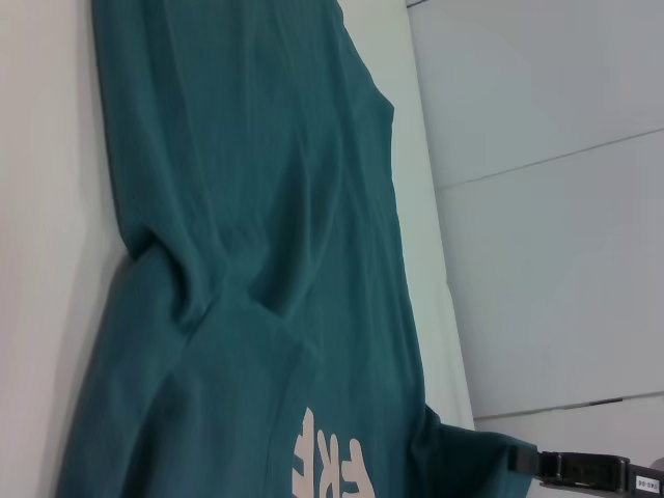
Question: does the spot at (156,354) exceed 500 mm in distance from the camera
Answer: no

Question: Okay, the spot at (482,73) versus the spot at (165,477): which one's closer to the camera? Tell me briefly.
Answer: The spot at (165,477) sits closer.

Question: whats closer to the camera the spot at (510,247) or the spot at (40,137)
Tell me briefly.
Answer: That would be the spot at (40,137).

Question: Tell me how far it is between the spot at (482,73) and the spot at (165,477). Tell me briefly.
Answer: I get 1036 mm.

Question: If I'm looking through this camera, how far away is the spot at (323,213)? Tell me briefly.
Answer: Roughly 452 mm.

